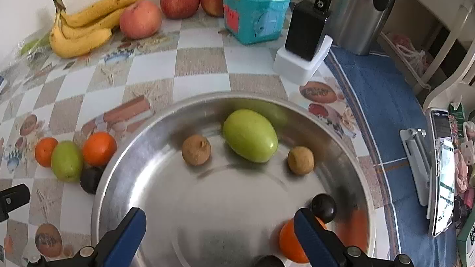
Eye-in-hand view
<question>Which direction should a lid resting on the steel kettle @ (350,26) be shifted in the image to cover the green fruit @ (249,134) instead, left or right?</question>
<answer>left</answer>
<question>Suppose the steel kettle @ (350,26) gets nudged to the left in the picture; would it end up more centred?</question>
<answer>yes</answer>
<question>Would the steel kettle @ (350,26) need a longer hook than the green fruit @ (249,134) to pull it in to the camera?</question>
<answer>yes</answer>
